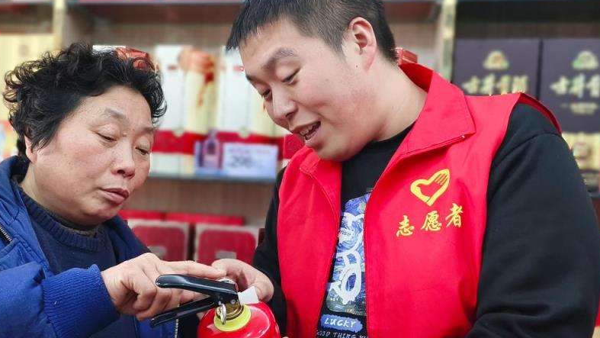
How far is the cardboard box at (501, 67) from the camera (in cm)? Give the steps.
Edges: (453, 65), (539, 67)
Real size ≈ 24.9 cm
Size in the image = √((539 - 453)² + (67 - 65)²) = 86 px
Focal length ≈ 710 px
Distance = focal length × real size / size in the image = 710 × 24.9 / 86 = 205.6 cm
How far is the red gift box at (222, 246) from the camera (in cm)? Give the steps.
Edges: (194, 243), (256, 245)
Real size ≈ 19.4 cm
Size in the image = √((256 - 194)² + (245 - 243)²) = 62 px
Distance = focal length × real size / size in the image = 710 × 19.4 / 62 = 222.2 cm
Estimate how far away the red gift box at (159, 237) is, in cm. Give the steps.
Edges: (128, 224), (190, 226)
Real size ≈ 19.6 cm
Size in the image = √((190 - 128)² + (226 - 224)²) = 62 px
Distance = focal length × real size / size in the image = 710 × 19.6 / 62 = 224.5 cm
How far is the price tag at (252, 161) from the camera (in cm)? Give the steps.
Edges: (221, 158), (278, 161)
Real size ≈ 17.9 cm
Size in the image = √((278 - 221)² + (161 - 158)²) = 57 px
Distance = focal length × real size / size in the image = 710 × 17.9 / 57 = 223.0 cm
